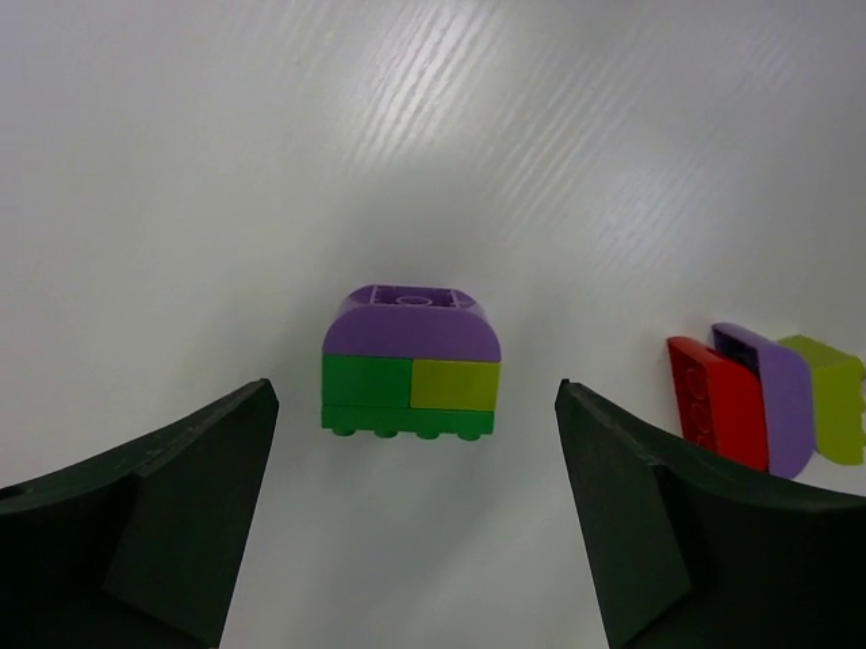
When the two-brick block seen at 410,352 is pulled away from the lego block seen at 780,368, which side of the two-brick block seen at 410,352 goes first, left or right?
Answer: left
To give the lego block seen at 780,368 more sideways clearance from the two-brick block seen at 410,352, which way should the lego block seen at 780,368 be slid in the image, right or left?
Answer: right
